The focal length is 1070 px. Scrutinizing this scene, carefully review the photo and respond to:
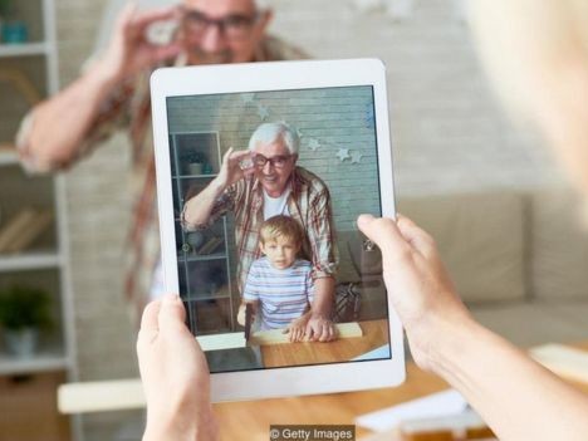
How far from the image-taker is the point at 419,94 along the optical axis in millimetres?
4255

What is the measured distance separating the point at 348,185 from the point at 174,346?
0.87ft

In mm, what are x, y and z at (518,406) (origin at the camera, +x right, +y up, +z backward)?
(220, -183, -1049)

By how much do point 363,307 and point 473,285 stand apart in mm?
2820

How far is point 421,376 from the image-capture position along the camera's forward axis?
2030mm

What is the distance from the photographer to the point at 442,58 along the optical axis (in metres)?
4.25

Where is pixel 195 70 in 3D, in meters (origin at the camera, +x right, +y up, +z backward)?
(-0.11, 0.16, -1.18)

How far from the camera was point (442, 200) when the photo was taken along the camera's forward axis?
4.00m

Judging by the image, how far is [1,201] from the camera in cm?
409

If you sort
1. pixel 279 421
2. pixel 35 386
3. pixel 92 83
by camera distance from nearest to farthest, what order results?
pixel 279 421
pixel 92 83
pixel 35 386

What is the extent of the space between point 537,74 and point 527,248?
3532mm

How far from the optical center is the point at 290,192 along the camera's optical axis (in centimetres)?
118

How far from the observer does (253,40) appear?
274 cm

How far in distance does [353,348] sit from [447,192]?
317cm

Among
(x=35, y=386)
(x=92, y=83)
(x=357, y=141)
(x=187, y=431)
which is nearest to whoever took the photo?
(x=187, y=431)

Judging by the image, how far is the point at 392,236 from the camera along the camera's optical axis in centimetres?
116

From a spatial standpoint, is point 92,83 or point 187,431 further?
point 92,83

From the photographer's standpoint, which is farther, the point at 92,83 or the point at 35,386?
the point at 35,386

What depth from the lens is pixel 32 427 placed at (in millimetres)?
3825

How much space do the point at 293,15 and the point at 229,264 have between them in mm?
3052

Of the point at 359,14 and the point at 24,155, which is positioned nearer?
the point at 24,155

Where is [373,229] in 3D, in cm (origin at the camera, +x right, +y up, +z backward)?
(9, -1, -118)

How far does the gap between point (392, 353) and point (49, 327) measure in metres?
2.94
